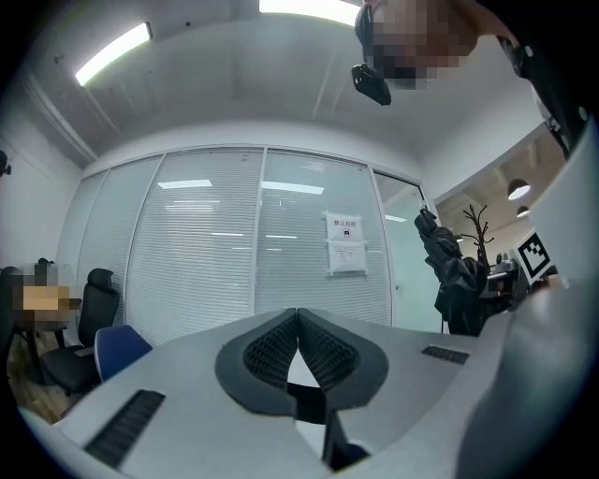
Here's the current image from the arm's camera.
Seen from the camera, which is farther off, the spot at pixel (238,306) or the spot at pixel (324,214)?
The spot at pixel (324,214)
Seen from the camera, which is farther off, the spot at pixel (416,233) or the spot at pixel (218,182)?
The spot at pixel (416,233)
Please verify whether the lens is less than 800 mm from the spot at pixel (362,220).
No
